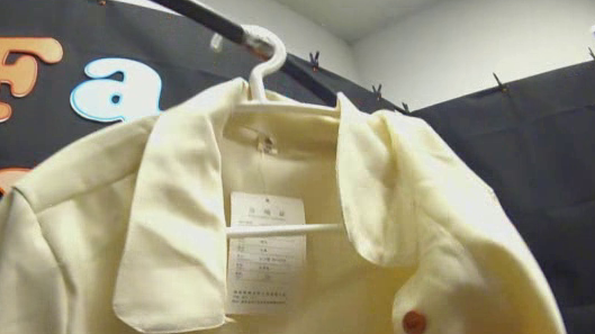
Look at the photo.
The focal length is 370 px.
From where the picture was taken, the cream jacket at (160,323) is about 167 millimeters away.
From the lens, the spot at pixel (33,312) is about 157 millimeters away.
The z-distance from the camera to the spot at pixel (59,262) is 177 millimeters.
